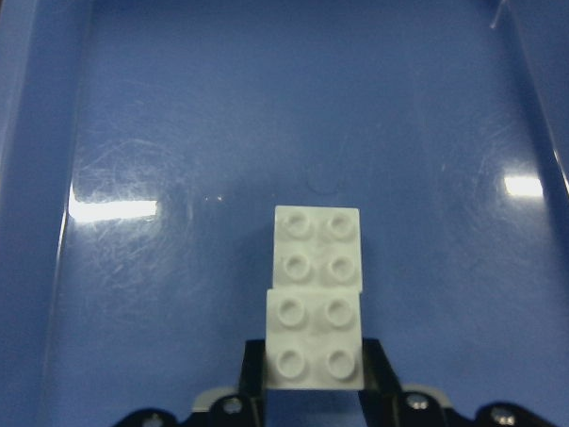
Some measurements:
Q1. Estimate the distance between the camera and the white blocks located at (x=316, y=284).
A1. 15.7 centimetres

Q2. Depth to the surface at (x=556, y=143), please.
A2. 20.1 centimetres

